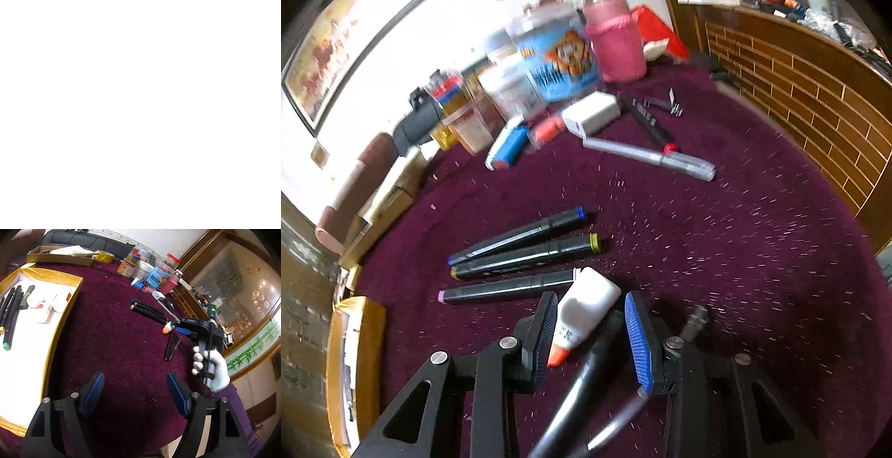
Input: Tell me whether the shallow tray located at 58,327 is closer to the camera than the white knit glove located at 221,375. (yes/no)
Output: yes
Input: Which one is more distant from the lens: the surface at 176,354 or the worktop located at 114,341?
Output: surface at 176,354
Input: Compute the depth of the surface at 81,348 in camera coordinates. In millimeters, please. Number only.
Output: 172
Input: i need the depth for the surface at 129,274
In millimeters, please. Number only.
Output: 443
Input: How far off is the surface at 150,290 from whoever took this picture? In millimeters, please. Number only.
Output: 486
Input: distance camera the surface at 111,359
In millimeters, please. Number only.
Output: 194
